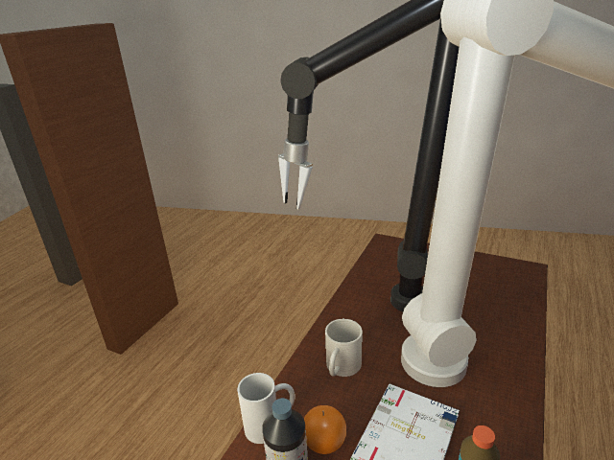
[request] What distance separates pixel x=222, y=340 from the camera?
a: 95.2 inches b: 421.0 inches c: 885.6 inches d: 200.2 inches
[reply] a
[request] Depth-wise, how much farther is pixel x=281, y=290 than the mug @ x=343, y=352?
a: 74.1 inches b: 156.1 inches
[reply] a
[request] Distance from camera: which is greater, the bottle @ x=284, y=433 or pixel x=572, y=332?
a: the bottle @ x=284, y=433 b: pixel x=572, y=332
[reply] b
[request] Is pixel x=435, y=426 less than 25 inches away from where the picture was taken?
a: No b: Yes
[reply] a
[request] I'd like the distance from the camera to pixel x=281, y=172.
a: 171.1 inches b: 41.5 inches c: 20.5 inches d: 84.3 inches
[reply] b
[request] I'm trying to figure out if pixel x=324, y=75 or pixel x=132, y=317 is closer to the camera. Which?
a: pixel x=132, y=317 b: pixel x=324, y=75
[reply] b
